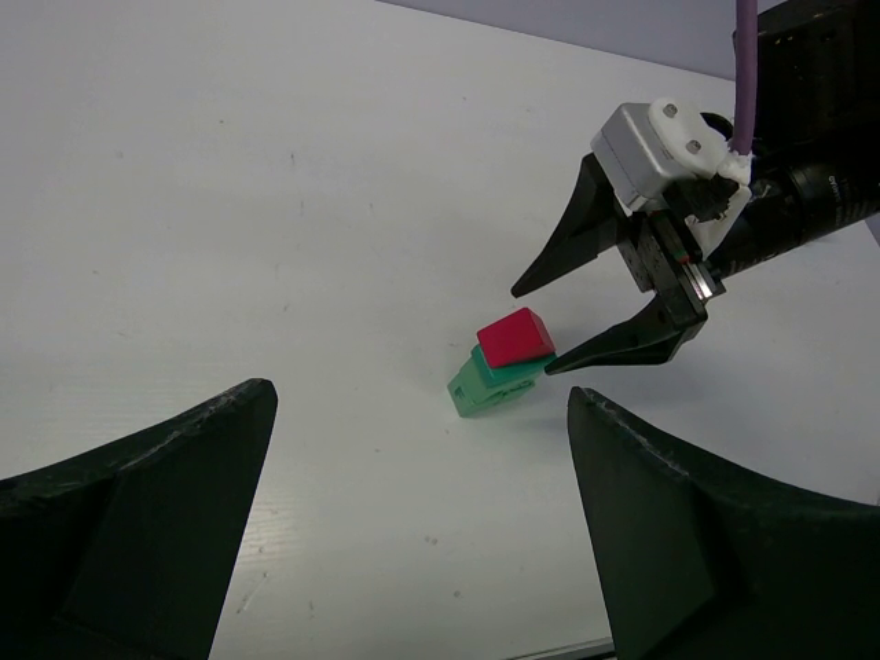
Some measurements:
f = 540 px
**Question:** i need the depth for the red block at pixel (517, 337)
(in mm) Reply in plain English.
**Answer:** I'd say 371 mm.

**Question:** How wide is the red block at pixel (517, 337) where the fingers would close on it in mm? Reply in plain English.
**Answer:** Around 31 mm, I'd say.

**Question:** Figure out the length of the red block at pixel (517, 337). (in mm) Reply in plain English.
**Answer:** Approximately 46 mm.

**Question:** How far does the small light green notched block at pixel (481, 385) lie from the point of view of this shot in mm? Reply in plain English.
**Answer:** Roughly 395 mm from the viewpoint.

**Question:** how far apart the small light green notched block at pixel (481, 385) and the red block at pixel (517, 337)
(in mm) Reply in plain English.
**Answer:** About 48 mm.

